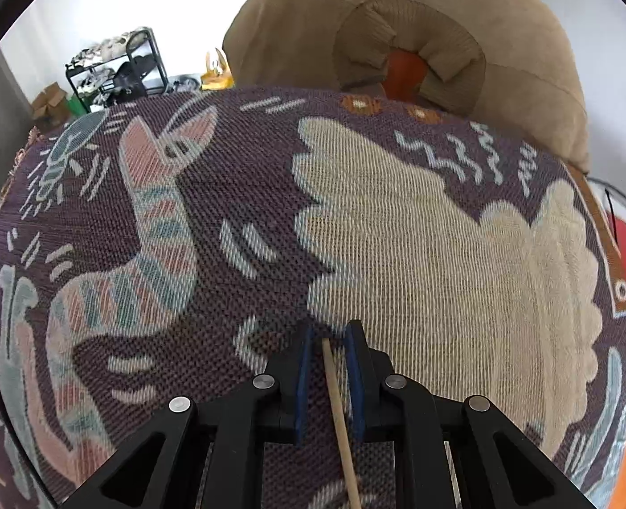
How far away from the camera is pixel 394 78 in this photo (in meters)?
0.31

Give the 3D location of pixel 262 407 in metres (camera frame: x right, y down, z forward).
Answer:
(-0.014, 0.042, 0.067)

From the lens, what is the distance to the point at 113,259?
134 millimetres

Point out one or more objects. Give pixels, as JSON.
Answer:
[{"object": "chair", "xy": [500, 42]}]

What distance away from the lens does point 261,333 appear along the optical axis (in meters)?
0.12

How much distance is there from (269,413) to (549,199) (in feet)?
0.80

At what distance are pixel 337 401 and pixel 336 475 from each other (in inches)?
1.50

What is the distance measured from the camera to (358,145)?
16.8 cm

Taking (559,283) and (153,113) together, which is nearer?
(559,283)

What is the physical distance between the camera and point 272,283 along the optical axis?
13.2cm

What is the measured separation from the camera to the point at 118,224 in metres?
0.14

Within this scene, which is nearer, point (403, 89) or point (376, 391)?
point (376, 391)

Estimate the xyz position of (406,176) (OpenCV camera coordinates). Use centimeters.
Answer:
(5.8, -4.8, 15.9)

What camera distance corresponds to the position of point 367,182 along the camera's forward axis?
156 mm

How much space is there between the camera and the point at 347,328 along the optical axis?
116mm

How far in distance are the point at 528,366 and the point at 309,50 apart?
419 millimetres

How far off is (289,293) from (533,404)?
0.516 feet

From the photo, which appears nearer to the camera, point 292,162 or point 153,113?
point 292,162
